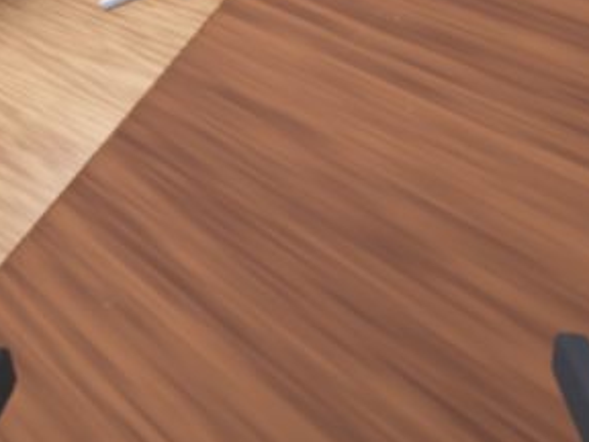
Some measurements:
the spot at (33, 334) lateral displacement from the jaws: left 7.1 cm
end effector advance needed to reach the spot at (33, 334): 5.8 cm
measured depth of the spot at (461, 211): 17.5 cm
